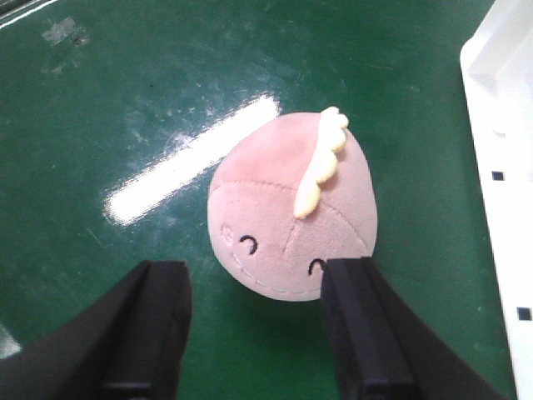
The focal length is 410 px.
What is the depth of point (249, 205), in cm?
16.9
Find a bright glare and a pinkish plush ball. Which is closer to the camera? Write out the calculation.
Bright glare: pixel (148, 187), depth: about 25.2 cm
Pinkish plush ball: pixel (291, 203), depth: about 16.4 cm
Compare the depths: 16.4 < 25.2
Closer to the camera: pinkish plush ball
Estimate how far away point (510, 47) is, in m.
0.243
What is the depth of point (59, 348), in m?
0.072
